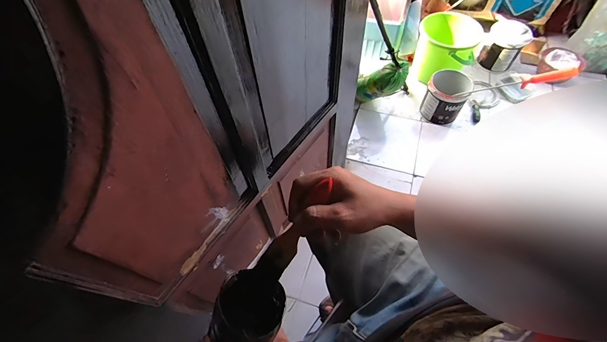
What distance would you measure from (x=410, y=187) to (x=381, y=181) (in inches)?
4.66

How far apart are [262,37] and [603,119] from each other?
5.123 feet

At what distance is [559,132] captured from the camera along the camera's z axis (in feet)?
4.305

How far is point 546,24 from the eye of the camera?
153.0 cm

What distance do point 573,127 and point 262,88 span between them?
150.7cm

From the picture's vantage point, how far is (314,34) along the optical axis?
0.531 meters

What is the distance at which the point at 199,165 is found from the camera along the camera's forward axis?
0.435 metres

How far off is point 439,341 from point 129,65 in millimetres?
438

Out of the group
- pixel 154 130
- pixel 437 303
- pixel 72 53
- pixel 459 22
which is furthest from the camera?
pixel 459 22

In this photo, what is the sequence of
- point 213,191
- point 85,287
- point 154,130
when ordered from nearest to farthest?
point 154,130 < point 85,287 < point 213,191

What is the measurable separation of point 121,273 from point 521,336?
18.84 inches

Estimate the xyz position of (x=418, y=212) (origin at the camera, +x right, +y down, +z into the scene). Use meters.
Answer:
(0.548, 0.195, 1.397)

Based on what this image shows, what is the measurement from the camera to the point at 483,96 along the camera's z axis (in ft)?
4.482

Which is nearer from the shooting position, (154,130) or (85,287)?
(154,130)

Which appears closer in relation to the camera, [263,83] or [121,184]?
[121,184]

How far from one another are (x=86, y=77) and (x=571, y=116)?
172.8cm

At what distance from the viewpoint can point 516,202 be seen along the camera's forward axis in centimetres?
147.4

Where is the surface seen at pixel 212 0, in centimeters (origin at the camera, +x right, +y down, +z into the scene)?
(-9.5, -18.0, 30.9)

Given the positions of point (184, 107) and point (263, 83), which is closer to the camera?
point (184, 107)

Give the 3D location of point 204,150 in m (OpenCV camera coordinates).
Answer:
(-0.142, -0.030, 0.427)

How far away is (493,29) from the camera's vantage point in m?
1.423

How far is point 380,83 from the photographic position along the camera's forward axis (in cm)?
115.8

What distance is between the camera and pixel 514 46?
1.356 meters
